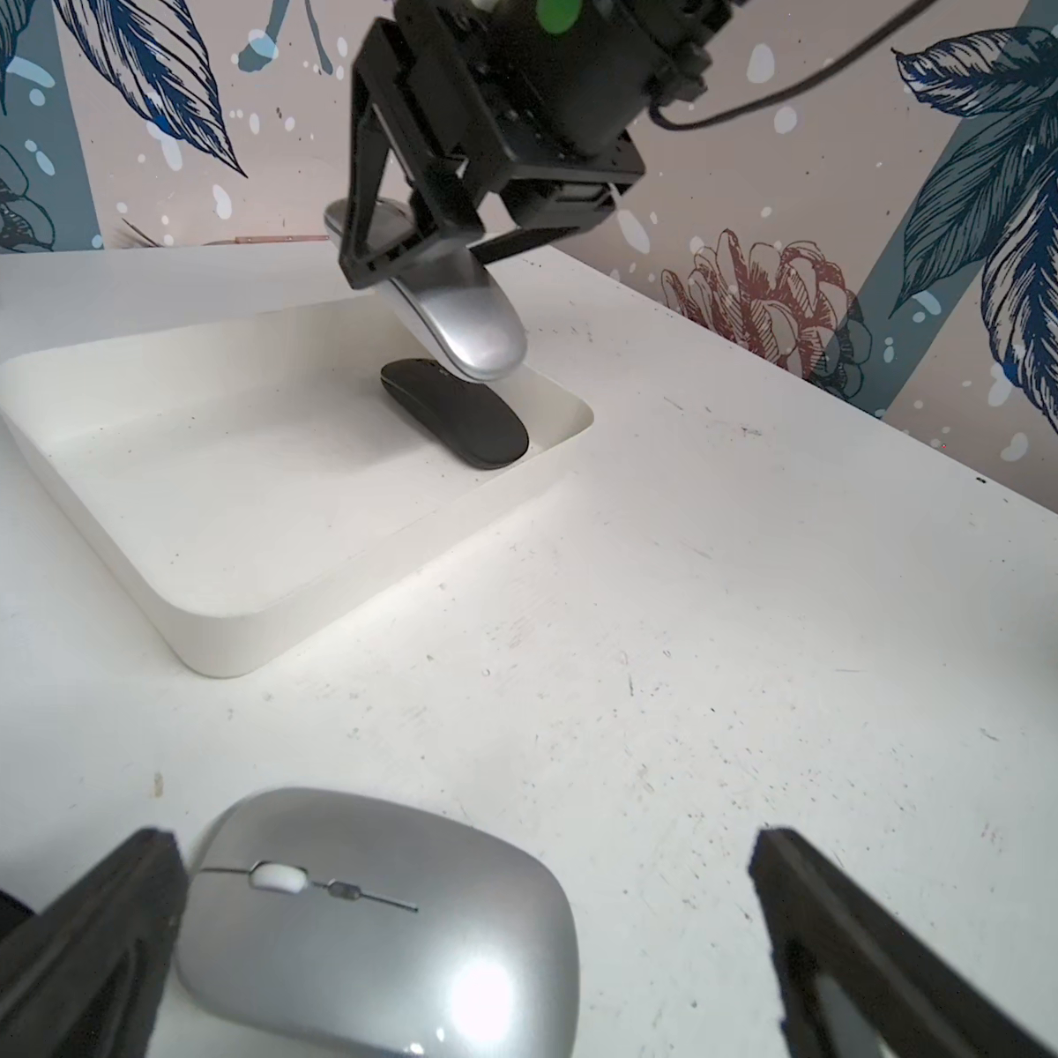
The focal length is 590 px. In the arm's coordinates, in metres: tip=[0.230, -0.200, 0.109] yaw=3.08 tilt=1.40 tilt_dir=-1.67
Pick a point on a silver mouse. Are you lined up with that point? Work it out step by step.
Silver mouse: at (377, 923)
Where the gripper would land if lowered straight down: (399, 1023)
Offset right in the image ≈ -0.008 m
Offset up in the image ≈ 0.019 m
Image right, in the arm's axes = (cos(yaw), sin(yaw)) = (cos(3.08), sin(3.08)) = (-0.998, 0.062)
Image up, in the arm's axes = (-sin(yaw), cos(yaw)) = (-0.062, -0.998)
Move = offset right * image right + offset up * image up = -0.008 * (-0.998, 0.062) + 0.019 * (-0.062, -0.998) = (0.007, -0.019) m
New position = tip + move = (0.230, -0.200) + (0.007, -0.019) = (0.237, -0.219) m
Length of the move = sqrt(0.007^2 + (-0.019)^2) = 0.02025 m
Lined up (within 0.02 m)? 0.02025 >= 0.02, so no
